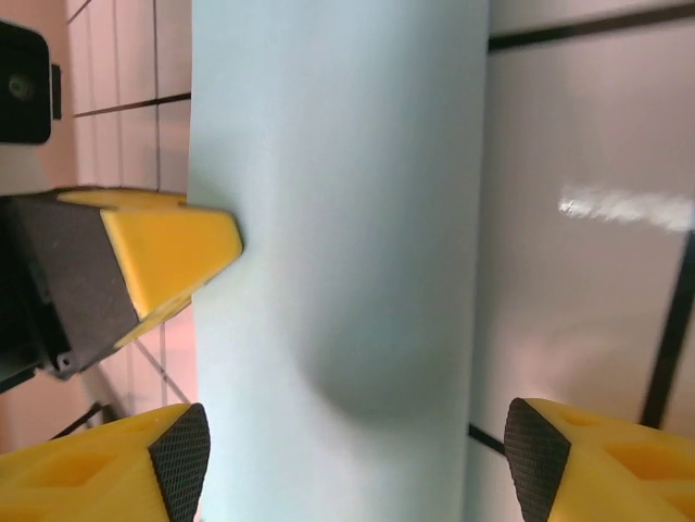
the spot at pixel [391, 233] compared to the spot at pixel [154, 200], nearer: The spot at pixel [391, 233]
the spot at pixel [238, 82] compared to the spot at pixel [429, 314], nearer: The spot at pixel [429, 314]
the spot at pixel [100, 281] depth: 13 cm
the pale paper at [337, 196] z-depth: 12 cm
sensor-to-spot at pixel [390, 259] distance: 12 cm
